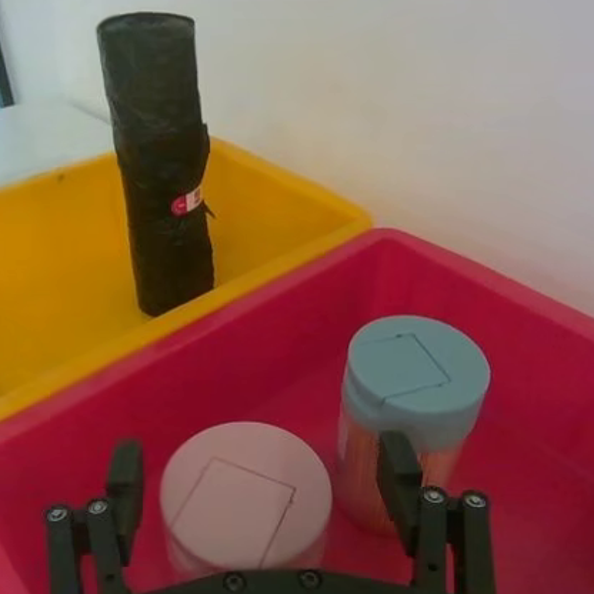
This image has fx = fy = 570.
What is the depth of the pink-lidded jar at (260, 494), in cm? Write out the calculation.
Actual size ≈ 4.9 cm
Endpoints: (160, 500), (331, 490)
Size in the image = √((331 - 160)² + (500 - 490)²) = 171 px
Distance from the camera = focal length × actual size / size in the image = 570 × 4.9 / 171 = 16.3 cm
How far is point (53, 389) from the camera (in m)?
0.210
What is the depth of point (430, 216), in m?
0.346
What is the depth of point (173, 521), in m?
0.154
